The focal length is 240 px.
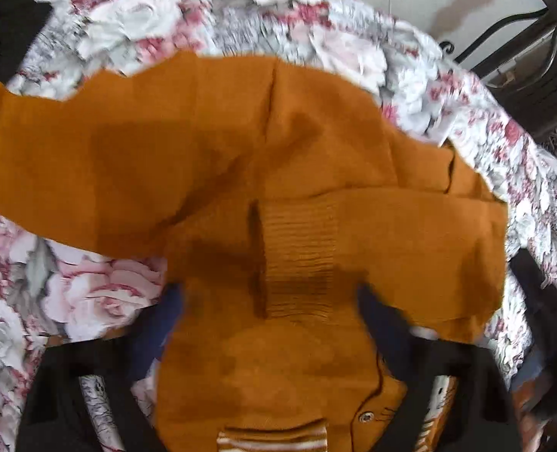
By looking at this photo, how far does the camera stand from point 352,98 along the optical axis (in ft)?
0.36

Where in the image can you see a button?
(366, 416)

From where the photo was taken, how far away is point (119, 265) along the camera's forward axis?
3.84 inches

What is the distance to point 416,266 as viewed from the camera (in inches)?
4.43

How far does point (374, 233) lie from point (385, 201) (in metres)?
0.02

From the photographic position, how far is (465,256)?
0.401 feet

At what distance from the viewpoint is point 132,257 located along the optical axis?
100 mm

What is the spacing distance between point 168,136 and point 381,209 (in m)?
0.11

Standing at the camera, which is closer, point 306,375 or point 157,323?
point 157,323

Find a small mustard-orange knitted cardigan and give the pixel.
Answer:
[256,354]

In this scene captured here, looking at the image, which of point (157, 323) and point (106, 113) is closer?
point (157, 323)

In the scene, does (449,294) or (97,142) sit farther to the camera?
(449,294)

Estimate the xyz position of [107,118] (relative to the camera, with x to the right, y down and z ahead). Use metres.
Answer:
(-0.094, -0.060, 0.095)

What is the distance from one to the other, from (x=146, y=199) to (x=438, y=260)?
0.534ft

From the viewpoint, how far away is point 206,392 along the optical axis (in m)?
0.10

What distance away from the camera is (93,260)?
9.3cm

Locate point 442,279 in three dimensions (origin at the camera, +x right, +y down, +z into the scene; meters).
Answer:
(0.102, 0.033, 0.118)

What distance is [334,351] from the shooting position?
0.11m

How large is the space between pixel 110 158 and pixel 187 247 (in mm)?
66
